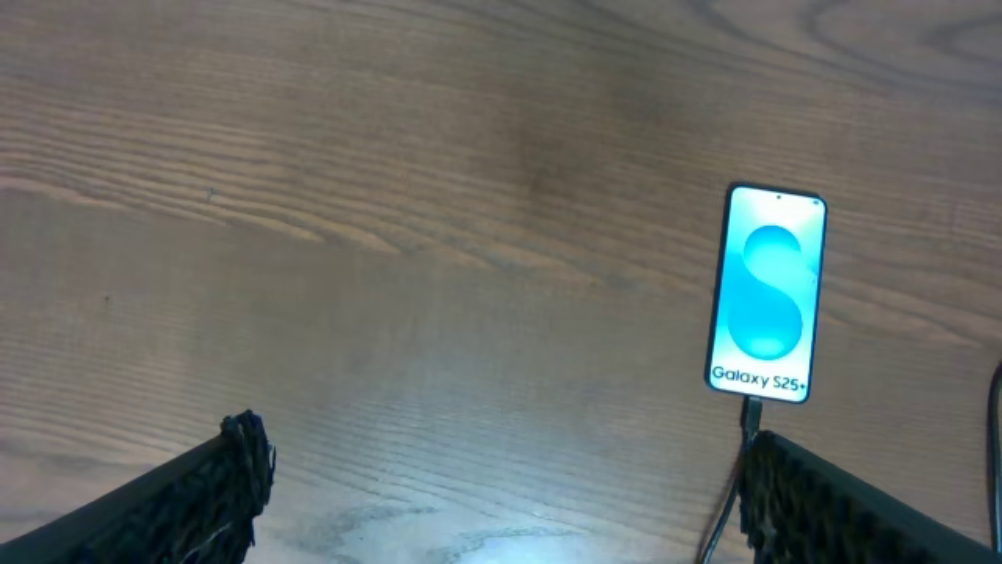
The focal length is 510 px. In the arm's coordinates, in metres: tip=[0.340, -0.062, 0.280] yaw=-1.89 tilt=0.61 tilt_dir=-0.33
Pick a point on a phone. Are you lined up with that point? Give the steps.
Phone: at (771, 260)
Going straight down, the gripper lands at: (498, 385)
Gap right in the image ≈ 0.204 m
Gap up in the image ≈ 0.095 m
Image right, in the arm's axes = (cos(yaw), sin(yaw)) = (cos(-1.89), sin(-1.89)) = (-0.314, -0.949)
Image up, in the arm's axes = (-sin(yaw), cos(yaw)) = (0.949, -0.314)
Move = gap right × image right + gap up × image up = 0.204 × (-0.314, -0.949) + 0.095 × (0.949, -0.314) = (0.026, -0.223) m
Target = tip + move = (0.340, -0.062) + (0.026, -0.223) = (0.366, -0.285) m
Length of the move = √(0.026² + (-0.223)²) = 0.225 m
Lined up (within 0.02 m)? 0.225 ≥ 0.02, so no
